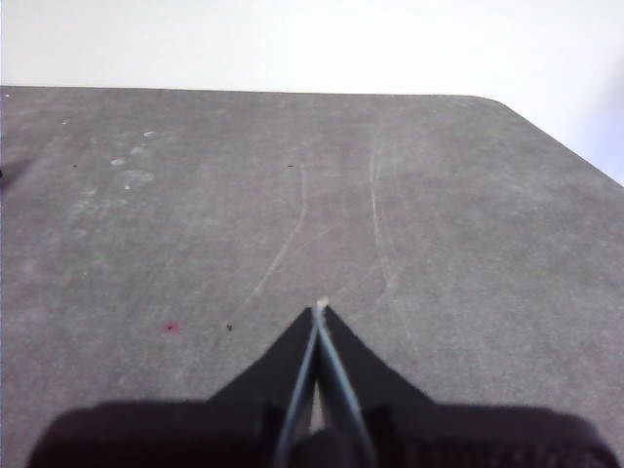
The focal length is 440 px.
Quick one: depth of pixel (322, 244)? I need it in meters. It's roughly 0.373 m from the lens.
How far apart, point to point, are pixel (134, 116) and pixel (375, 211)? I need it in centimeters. They're about 37.3 cm apart.
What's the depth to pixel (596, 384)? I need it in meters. Approximately 0.270 m.
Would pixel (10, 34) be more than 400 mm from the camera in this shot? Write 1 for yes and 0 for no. 1
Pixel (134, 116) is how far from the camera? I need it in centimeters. The camera is 59.4 cm from pixel (134, 116).
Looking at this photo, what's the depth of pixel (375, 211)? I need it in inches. I'd estimate 16.8 in.
